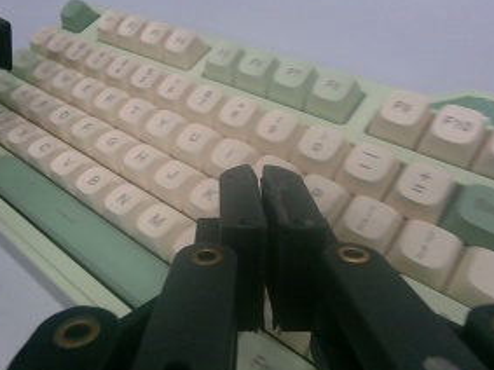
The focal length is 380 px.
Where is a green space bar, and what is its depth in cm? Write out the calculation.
Pixel: (110, 255)
Opposite edges: (59, 245), (86, 207)
Apparent size = √((86 − 59)² + (245 − 207)²) = 47 px
Real size ≈ 1.8 cm
Depth = focal length × real size ÷ apparent size = 380 × 1.8 ÷ 47 = 14.6 cm
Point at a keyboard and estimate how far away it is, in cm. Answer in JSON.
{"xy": [138, 103], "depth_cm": 17.6}
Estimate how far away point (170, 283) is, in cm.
6.7
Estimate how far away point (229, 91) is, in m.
0.17
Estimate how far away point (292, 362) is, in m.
0.10
